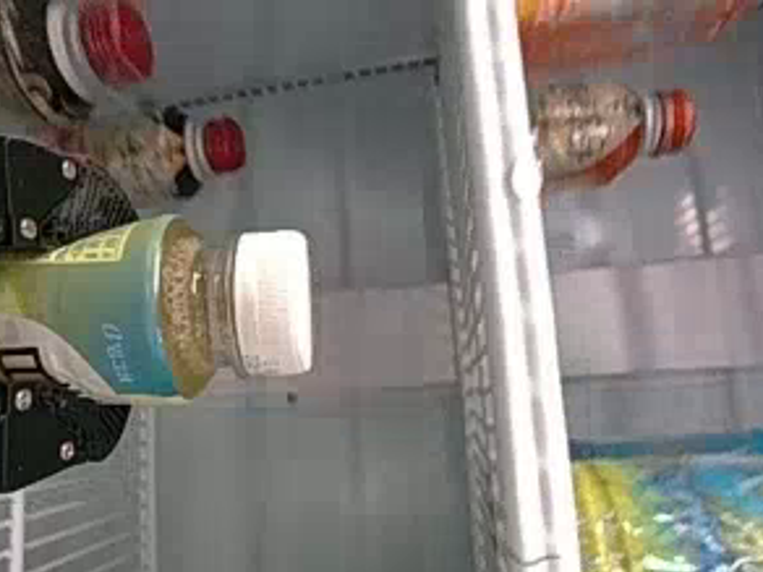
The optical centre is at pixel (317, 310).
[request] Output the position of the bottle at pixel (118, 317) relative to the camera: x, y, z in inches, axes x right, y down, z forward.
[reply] [-1.9, 0.1, 5.5]
